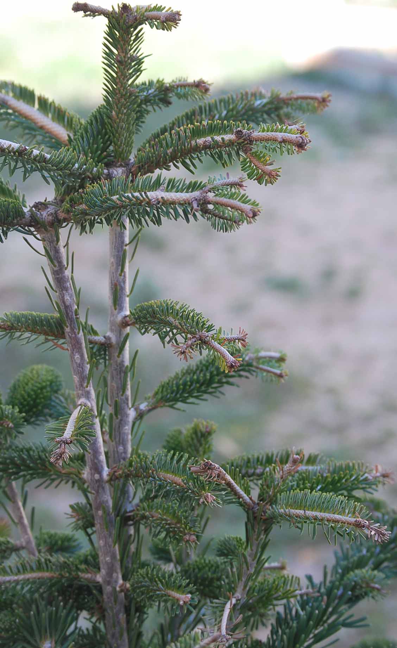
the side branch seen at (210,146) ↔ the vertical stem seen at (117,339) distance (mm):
171
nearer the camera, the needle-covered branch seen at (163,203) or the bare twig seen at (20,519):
needle-covered branch
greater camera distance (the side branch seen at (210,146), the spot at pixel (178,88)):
spot at pixel (178,88)
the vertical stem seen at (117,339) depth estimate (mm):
734
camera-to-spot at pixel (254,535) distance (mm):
677
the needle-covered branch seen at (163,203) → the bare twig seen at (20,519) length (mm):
314
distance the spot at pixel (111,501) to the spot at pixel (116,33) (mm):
331
